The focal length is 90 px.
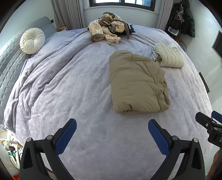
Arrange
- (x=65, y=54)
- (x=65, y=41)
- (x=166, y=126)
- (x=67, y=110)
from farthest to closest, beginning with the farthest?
(x=65, y=41)
(x=65, y=54)
(x=67, y=110)
(x=166, y=126)

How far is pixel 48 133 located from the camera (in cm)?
33.4

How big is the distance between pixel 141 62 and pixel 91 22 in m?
0.86

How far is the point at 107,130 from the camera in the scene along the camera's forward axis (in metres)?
0.35

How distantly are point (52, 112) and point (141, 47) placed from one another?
85.0 centimetres

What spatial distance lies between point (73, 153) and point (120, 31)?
1.00 meters

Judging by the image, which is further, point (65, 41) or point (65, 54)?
point (65, 41)

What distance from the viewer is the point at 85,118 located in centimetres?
38.7

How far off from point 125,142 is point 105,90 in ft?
0.93

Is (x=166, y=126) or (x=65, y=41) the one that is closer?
(x=166, y=126)

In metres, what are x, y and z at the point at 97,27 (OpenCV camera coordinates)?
(-0.141, -0.689, 0.676)

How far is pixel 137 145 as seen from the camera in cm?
31.6

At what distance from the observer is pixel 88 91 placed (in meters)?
0.46

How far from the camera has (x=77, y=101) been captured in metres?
0.43

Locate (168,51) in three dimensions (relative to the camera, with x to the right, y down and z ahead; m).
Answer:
(0.447, -0.340, 0.496)

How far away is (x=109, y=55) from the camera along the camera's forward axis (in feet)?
1.99

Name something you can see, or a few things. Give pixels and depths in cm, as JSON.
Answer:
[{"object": "lavender blanket", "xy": [69, 86], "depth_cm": 48.8}, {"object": "folded tan jacket", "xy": [137, 84], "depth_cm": 32.9}]

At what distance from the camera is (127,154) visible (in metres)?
0.29
